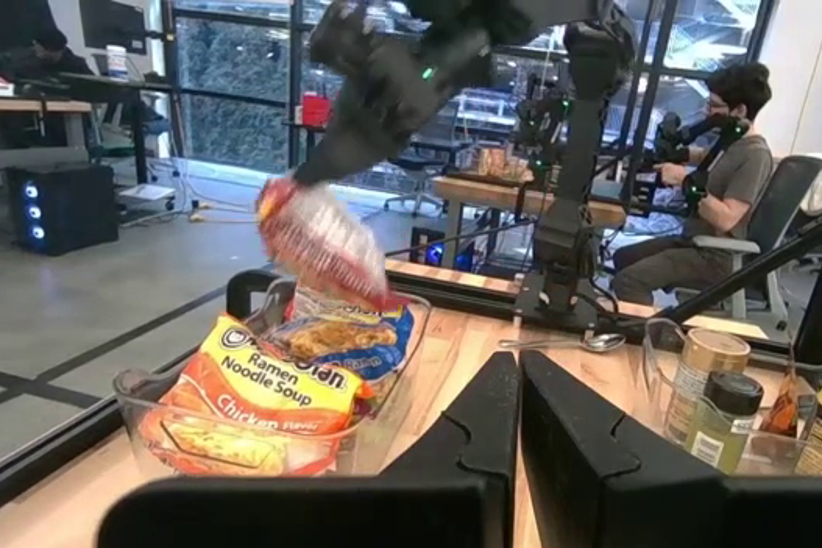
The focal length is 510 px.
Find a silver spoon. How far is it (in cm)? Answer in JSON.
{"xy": [605, 342], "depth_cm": 71.9}
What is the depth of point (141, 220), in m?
3.56
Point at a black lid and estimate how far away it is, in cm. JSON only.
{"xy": [733, 391], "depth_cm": 41.9}
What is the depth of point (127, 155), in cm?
382.3
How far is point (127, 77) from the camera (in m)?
3.47
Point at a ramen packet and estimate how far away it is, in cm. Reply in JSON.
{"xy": [322, 244], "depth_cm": 38.1}
